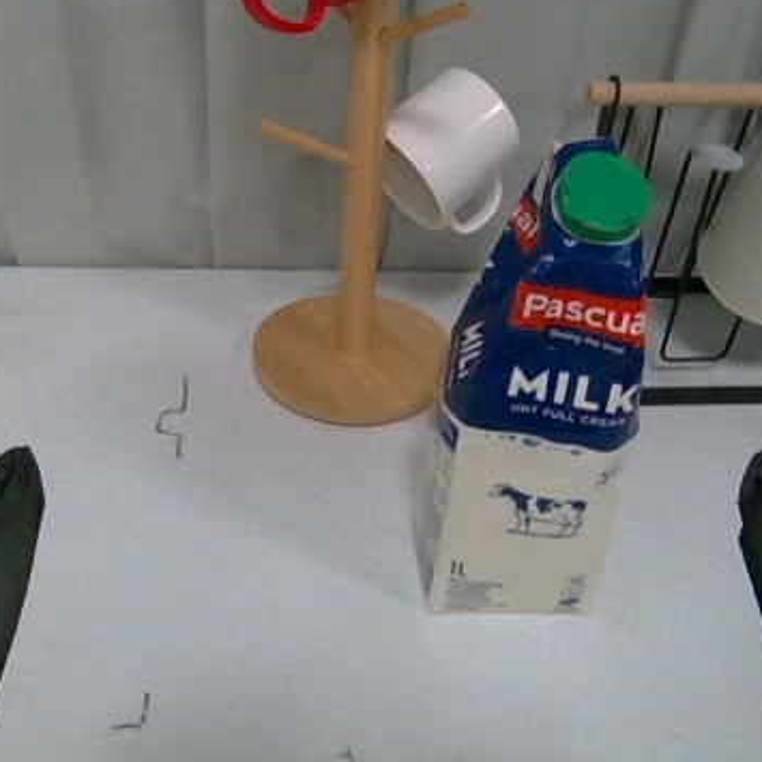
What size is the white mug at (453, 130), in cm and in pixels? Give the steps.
True size ≈ 9.1 cm
Edges: (424, 227), (471, 73)
Size in the image = √((471 - 424)² + (227 - 73)²) = 161 px
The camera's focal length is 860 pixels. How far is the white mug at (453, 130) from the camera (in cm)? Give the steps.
Depth = focal length × true size / size in the image = 860 × 9.1 / 161 = 48.6 cm
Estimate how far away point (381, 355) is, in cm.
53.2
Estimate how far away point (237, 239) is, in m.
0.616
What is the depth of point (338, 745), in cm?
33.3
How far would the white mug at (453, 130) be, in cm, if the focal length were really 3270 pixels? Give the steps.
Depth = focal length × true size / size in the image = 3270 × 9.1 / 161 = 184.8 cm
